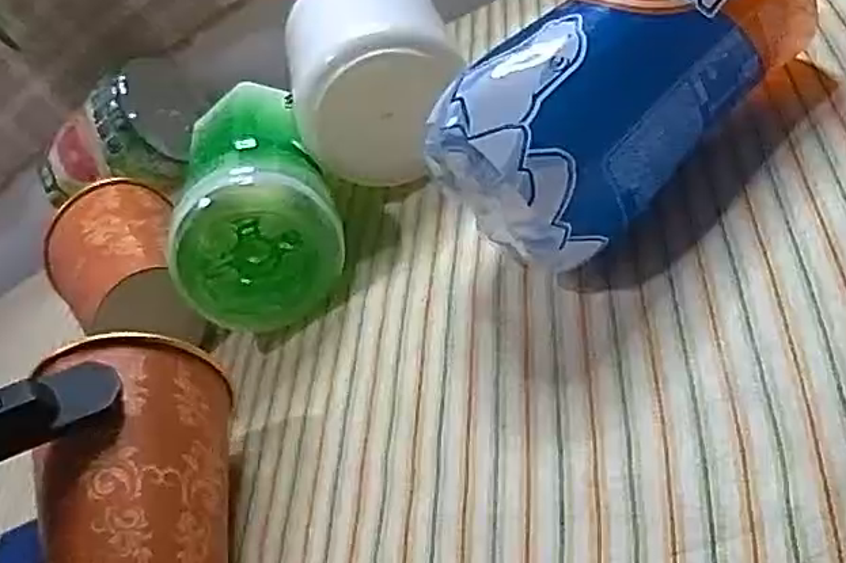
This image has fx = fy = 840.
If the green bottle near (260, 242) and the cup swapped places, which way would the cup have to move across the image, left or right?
Right

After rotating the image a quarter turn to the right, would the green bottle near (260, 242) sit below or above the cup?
Below

